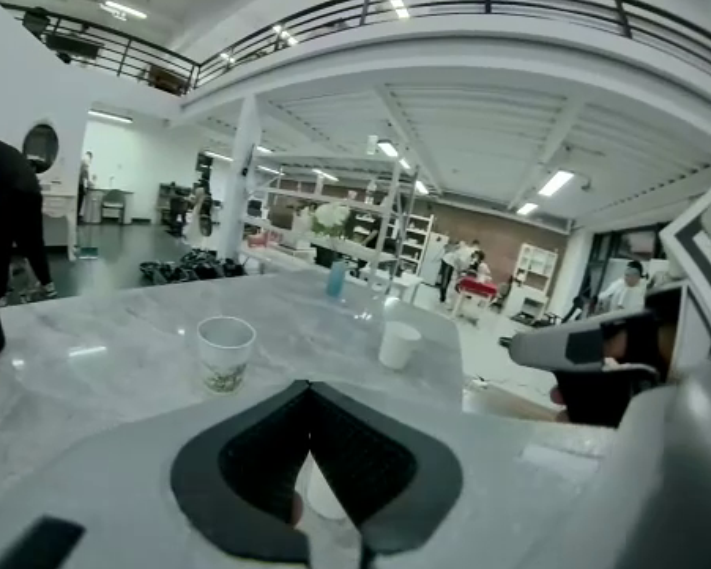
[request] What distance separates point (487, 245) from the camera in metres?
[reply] I'd estimate 5.63 m.
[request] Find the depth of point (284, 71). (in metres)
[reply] 2.03 m.
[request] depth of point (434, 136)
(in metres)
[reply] About 3.31 m from the camera.
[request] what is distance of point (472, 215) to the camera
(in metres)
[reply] Somewhere near 5.57 m.
